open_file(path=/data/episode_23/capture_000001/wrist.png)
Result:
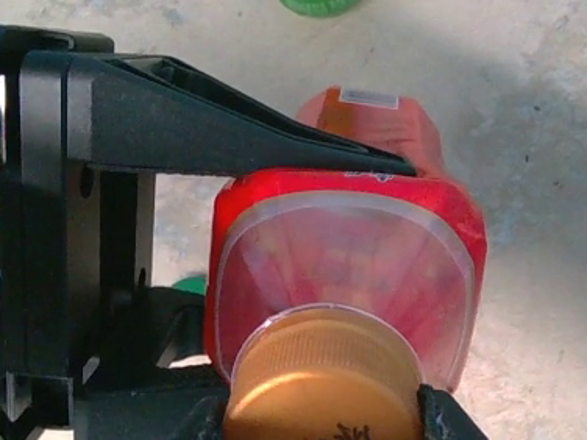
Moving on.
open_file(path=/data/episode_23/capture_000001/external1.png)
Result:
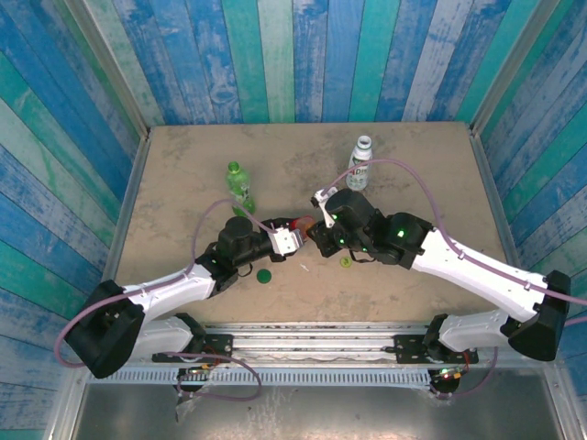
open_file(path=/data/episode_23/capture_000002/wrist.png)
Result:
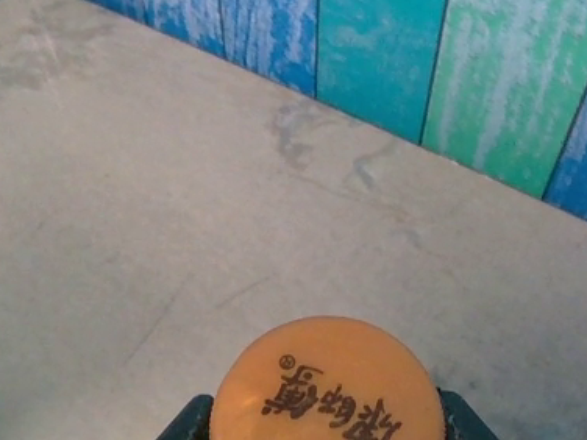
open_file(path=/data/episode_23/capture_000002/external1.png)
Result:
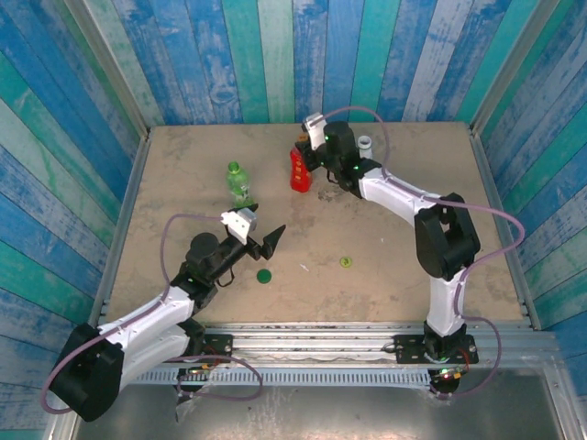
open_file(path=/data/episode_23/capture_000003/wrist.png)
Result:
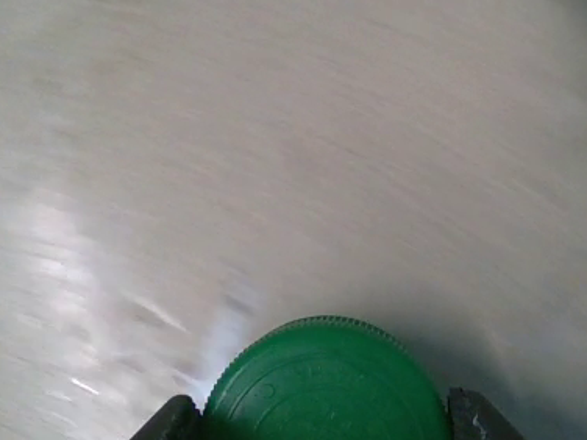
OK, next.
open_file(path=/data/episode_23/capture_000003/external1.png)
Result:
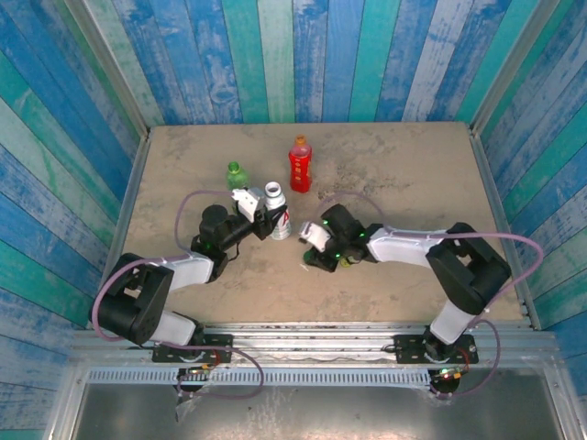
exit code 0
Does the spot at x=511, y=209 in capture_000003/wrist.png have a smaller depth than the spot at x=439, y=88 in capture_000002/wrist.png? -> yes
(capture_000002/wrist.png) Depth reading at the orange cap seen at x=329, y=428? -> approx. 7 cm
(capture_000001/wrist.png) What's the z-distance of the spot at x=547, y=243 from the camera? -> approx. 31 cm
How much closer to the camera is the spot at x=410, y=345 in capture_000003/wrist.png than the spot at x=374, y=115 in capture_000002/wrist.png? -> 35 cm
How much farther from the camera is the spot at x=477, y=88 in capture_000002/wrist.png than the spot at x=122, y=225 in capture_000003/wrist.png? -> 26 cm
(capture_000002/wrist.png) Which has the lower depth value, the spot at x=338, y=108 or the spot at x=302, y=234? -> the spot at x=302, y=234
